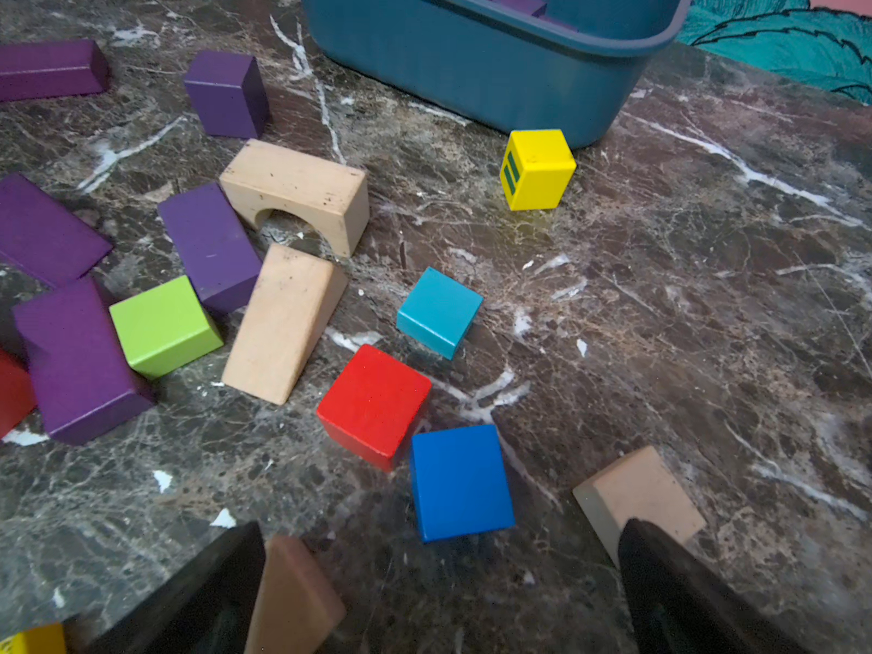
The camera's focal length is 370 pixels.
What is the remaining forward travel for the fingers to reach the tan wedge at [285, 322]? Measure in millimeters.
76

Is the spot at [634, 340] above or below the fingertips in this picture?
above

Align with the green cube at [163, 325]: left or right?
left

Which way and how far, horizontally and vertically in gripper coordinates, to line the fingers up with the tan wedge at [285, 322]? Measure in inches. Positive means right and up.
(-2.5, 0.9)

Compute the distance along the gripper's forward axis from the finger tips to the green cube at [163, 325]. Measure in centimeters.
7.0

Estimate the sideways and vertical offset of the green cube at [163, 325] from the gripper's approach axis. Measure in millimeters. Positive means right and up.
(-110, 25)

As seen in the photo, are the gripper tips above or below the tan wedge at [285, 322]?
below

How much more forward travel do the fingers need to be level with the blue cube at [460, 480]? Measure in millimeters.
23

